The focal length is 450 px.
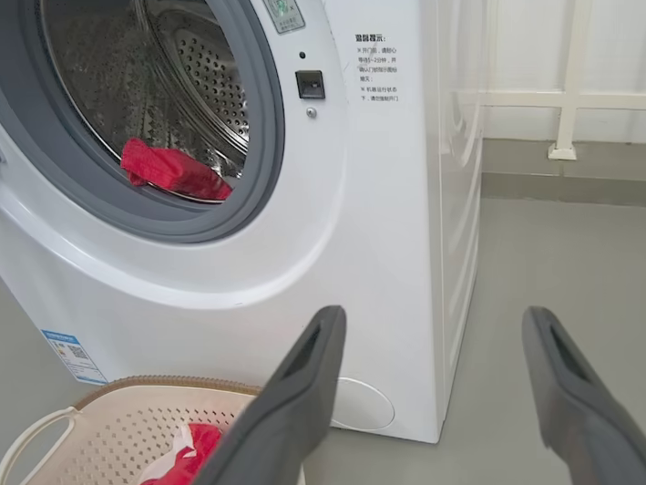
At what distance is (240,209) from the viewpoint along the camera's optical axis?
48.7 centimetres

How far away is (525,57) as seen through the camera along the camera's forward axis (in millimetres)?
1152

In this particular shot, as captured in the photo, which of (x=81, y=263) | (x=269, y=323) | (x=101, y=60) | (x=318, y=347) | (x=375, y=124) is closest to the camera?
(x=318, y=347)

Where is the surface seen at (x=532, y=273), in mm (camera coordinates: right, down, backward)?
(431, 61, -870)

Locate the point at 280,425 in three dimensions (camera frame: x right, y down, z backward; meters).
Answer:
(-0.007, 0.030, -0.075)

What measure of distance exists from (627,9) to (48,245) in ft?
4.161

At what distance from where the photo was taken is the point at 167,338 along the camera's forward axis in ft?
2.080

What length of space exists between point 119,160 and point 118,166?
0.011 metres

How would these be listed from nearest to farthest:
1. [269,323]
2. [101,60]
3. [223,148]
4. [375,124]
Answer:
[375,124], [269,323], [101,60], [223,148]

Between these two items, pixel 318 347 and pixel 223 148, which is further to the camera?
pixel 223 148

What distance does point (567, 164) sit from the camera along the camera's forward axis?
3.680 feet

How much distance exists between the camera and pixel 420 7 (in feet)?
1.029

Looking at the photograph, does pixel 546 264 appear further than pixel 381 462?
Yes

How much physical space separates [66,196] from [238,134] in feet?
1.046

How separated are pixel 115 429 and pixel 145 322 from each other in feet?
0.473

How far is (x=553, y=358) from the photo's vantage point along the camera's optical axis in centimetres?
8.4

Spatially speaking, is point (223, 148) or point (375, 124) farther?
point (223, 148)

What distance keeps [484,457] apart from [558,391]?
0.568 meters

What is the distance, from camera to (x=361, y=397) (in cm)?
55.7

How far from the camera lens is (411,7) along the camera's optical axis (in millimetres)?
312

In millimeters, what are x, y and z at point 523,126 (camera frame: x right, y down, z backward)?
(579, -344, -1256)

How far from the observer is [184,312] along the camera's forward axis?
1.924 ft

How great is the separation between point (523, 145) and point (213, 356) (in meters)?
1.068
